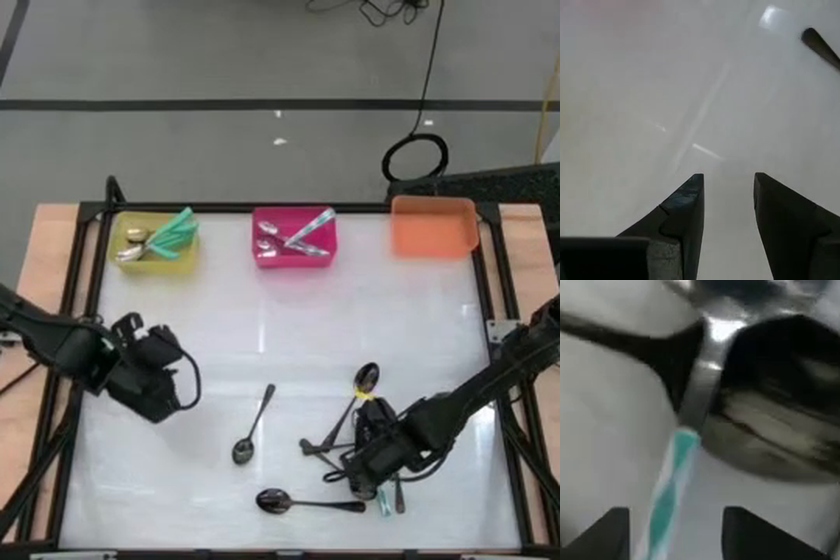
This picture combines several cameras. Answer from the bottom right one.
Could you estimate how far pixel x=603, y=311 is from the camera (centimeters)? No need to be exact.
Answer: Approximately 12 centimeters.
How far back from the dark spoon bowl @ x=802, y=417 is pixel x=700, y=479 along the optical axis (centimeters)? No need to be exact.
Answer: Something like 2 centimeters.
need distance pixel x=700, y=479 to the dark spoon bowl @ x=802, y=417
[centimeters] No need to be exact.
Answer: Somewhere around 4 centimeters.
